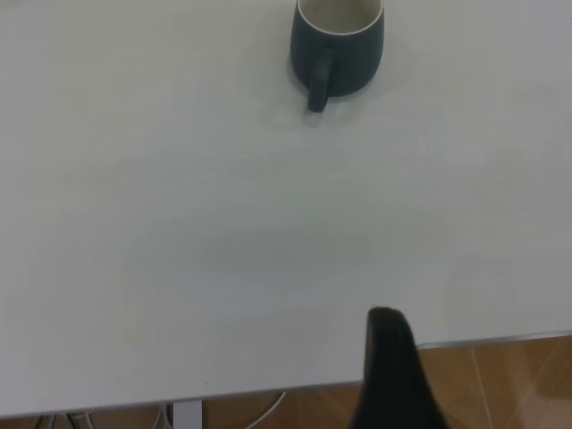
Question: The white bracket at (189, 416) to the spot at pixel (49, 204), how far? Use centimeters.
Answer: approx. 74 centimeters

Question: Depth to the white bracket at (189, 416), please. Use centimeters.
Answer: approx. 112 centimeters

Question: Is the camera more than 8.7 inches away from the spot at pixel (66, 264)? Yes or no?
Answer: yes

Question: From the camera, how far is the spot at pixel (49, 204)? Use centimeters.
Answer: approx. 50 centimeters

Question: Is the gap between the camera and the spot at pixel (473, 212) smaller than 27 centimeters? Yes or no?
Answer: no

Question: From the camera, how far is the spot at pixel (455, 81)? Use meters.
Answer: approx. 0.56 meters

